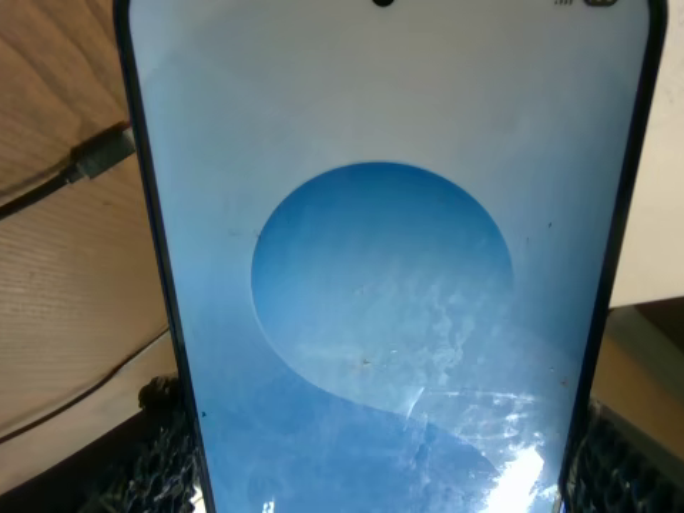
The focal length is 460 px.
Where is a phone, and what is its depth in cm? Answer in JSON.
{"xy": [391, 143], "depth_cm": 6.4}
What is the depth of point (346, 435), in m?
0.081
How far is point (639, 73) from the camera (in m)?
0.061
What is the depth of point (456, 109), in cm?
6.2
